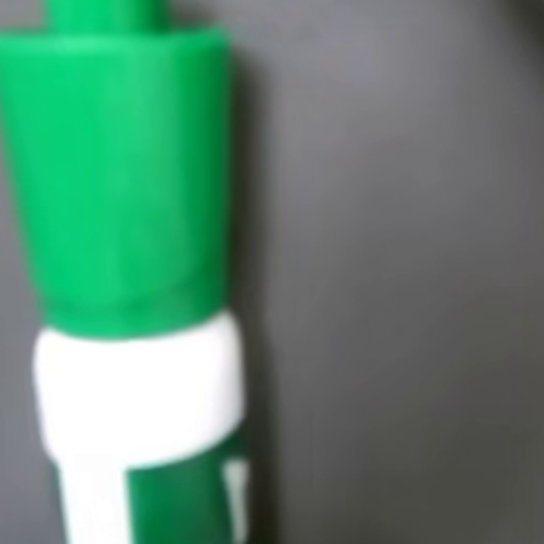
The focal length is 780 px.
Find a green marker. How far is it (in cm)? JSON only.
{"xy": [111, 100], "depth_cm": 6.0}
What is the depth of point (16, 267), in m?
0.091
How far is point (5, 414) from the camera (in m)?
0.098
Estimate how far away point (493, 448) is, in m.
0.085
